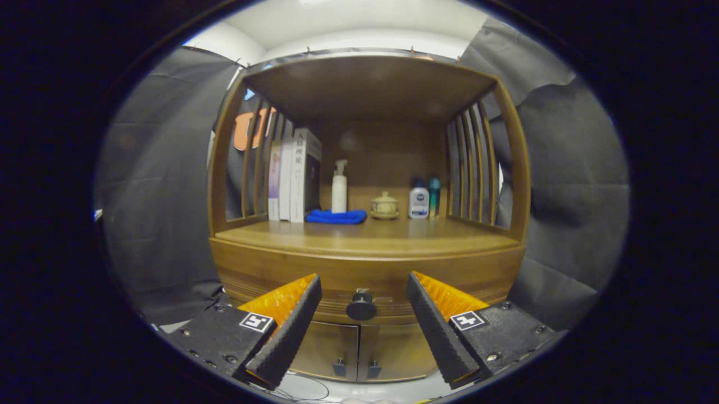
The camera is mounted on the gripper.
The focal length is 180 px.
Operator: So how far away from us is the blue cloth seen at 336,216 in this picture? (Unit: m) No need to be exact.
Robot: 0.43 meters
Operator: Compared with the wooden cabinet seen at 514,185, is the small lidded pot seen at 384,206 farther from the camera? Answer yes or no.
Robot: yes
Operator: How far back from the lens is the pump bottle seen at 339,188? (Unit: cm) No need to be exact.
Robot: 53 centimeters
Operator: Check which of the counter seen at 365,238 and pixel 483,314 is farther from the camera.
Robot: the counter seen at 365,238
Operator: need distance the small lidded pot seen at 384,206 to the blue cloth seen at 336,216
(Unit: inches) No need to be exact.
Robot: 6 inches
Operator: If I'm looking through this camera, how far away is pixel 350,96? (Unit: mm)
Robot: 392 millimeters
